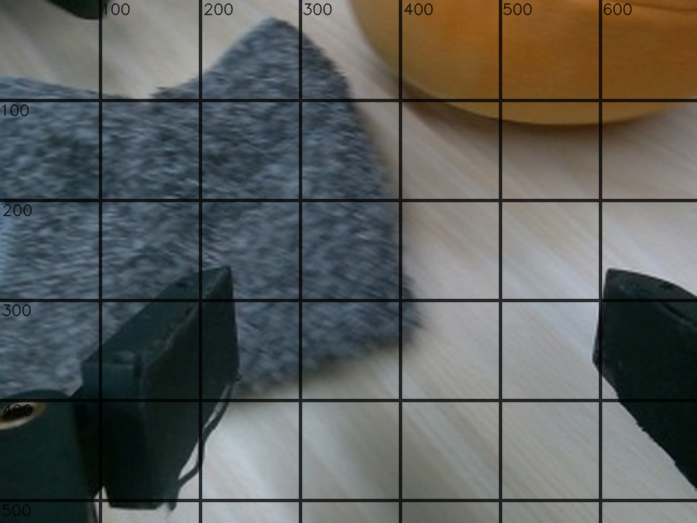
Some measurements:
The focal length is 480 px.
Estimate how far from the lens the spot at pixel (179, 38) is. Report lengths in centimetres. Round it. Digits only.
23
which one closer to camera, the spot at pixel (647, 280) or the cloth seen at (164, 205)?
spot at pixel (647, 280)
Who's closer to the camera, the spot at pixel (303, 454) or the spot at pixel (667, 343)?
spot at pixel (667, 343)
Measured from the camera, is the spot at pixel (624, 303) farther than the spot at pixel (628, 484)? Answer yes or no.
no
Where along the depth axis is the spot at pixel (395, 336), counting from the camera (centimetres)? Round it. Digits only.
14
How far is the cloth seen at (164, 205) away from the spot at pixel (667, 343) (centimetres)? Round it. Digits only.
14
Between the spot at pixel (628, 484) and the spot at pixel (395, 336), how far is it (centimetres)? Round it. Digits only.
8
